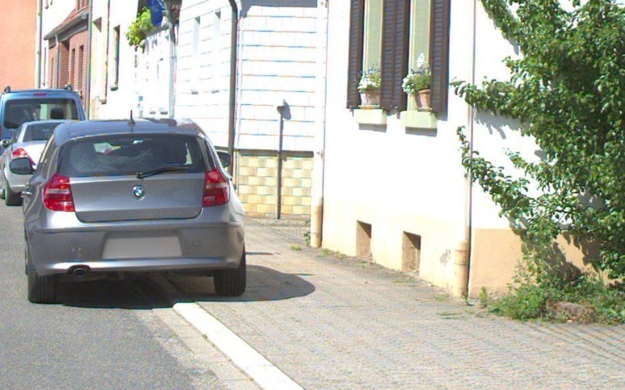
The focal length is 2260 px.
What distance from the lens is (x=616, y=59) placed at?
53.1 ft

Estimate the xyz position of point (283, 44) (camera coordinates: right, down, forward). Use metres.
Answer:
(-0.40, -2.03, 30.71)

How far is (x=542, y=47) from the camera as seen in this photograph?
57.8 ft

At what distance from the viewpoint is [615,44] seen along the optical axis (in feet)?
53.3

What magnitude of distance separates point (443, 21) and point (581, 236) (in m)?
3.45

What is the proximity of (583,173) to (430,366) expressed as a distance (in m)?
4.30

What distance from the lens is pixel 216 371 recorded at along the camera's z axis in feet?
42.1

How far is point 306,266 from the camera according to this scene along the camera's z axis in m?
20.1

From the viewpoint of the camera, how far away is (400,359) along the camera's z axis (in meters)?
13.2

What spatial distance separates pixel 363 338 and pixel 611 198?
3886 millimetres

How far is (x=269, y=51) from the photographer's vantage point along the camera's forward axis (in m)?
30.7

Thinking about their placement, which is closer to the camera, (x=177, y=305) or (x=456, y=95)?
(x=177, y=305)

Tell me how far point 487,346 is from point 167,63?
103 ft

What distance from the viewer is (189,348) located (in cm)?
1400

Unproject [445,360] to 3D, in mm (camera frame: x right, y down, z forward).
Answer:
(776, 958, 13218)

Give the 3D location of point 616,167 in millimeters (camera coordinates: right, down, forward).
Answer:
(2219, -203, 16600)

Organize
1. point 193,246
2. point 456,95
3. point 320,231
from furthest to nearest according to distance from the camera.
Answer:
1. point 320,231
2. point 456,95
3. point 193,246

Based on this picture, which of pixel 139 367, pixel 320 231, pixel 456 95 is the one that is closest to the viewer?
pixel 139 367

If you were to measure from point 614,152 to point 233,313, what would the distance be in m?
3.17

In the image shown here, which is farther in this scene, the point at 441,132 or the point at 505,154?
the point at 441,132

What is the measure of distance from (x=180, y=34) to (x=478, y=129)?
25.4m

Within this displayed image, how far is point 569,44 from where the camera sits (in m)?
16.3

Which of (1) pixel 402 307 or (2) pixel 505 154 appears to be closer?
(1) pixel 402 307
